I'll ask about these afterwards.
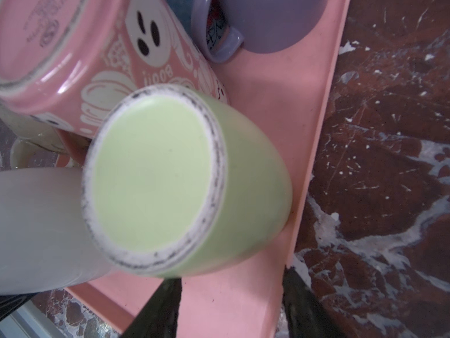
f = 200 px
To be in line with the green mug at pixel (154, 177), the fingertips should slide 2.3cm left.
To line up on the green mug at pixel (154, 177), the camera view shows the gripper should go up.
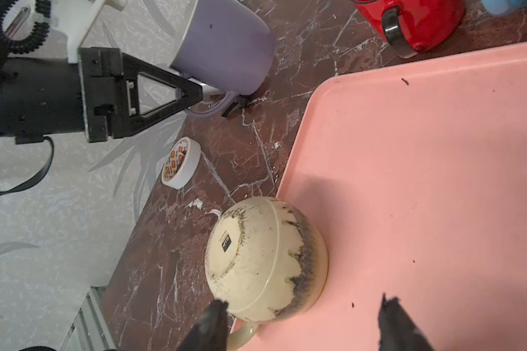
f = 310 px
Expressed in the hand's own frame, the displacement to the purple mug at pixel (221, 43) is 6.8cm left, 2.8cm up and 23.5cm forward.
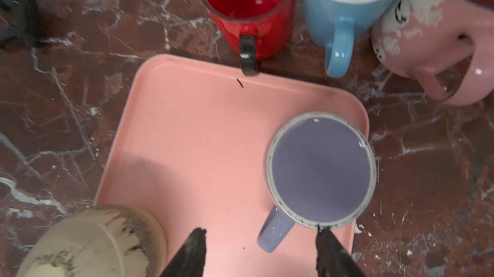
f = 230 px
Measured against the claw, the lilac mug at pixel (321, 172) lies right.
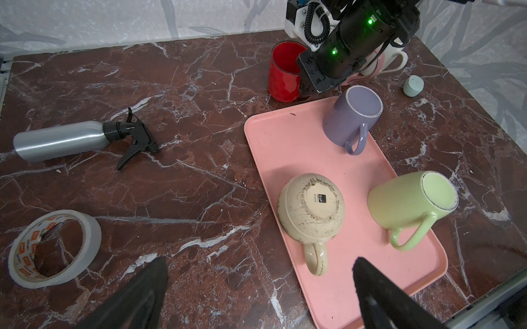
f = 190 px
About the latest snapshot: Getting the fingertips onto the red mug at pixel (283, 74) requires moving 4.7cm right, 7.2cm up and 33.9cm forward.
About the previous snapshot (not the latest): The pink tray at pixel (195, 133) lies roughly 18.4cm from the fingertips.
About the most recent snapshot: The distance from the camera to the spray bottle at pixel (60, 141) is 29.7cm.
